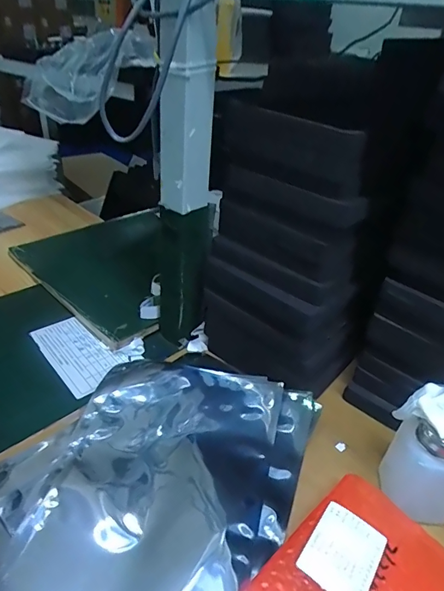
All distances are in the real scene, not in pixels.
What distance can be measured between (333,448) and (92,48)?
655 mm

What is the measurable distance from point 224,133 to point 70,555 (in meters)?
0.412

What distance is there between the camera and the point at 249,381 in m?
0.482

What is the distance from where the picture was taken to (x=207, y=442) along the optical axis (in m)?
0.428

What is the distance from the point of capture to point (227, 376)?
0.488m

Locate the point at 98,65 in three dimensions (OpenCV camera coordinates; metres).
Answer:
(-0.193, -0.360, 0.647)

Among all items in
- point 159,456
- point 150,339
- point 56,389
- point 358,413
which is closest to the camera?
point 159,456

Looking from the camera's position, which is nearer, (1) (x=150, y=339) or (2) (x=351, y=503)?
(2) (x=351, y=503)

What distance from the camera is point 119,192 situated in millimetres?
1158

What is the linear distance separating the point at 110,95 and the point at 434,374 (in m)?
0.627

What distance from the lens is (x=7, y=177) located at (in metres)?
0.921

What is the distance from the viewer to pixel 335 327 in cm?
46.8

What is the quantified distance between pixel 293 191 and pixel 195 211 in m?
0.115

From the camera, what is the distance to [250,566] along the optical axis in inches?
13.08

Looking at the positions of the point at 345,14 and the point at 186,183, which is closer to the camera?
the point at 186,183

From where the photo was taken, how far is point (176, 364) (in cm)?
52.4

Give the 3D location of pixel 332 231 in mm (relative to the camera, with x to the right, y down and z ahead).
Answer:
(106, -62, 398)

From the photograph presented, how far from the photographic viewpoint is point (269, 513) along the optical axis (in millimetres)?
372

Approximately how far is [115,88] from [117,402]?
51.1 cm

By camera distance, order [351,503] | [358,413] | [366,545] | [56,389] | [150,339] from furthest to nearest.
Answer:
[56,389]
[150,339]
[358,413]
[351,503]
[366,545]

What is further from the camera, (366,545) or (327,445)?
(327,445)

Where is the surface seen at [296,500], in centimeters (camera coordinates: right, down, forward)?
(6.9, 19.0, 38.3)

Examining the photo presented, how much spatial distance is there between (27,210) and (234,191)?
63.1 centimetres
